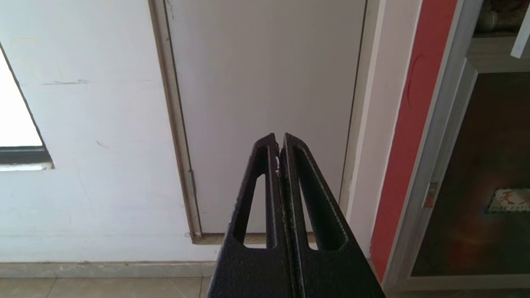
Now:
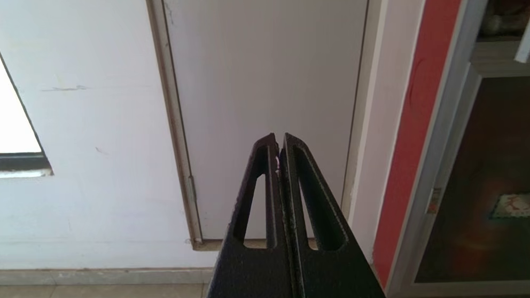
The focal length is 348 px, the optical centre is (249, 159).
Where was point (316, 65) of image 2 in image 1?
[315, 61]
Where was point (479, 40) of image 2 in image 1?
[476, 35]
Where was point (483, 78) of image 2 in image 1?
[479, 74]
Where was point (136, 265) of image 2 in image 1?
[136, 259]
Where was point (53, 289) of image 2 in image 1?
[53, 281]
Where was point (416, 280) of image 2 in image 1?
[412, 274]
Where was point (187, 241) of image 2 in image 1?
[187, 234]
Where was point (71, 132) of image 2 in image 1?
[72, 126]
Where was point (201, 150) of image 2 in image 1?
[200, 145]
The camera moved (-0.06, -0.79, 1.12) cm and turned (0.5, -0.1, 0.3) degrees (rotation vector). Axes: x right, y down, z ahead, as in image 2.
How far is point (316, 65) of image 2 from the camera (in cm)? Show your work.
Match in image 1: (315, 61)
Lens distortion: small
Corrected for the turn = (315, 61) rotated by (-0.5, 0.1, -0.3) degrees = (315, 64)
Disparity in x = 315 - 316 = -1 px, too small to triangulate
Estimated depth ~ 95.5 cm
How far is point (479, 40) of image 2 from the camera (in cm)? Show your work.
Match in image 1: (476, 35)
Lens distortion: small
Corrected for the turn = (476, 35) rotated by (-0.5, 0.1, -0.3) degrees = (476, 37)
Disparity in x = 476 - 479 = -3 px, too small to triangulate
Estimated depth ~ 69.6 cm
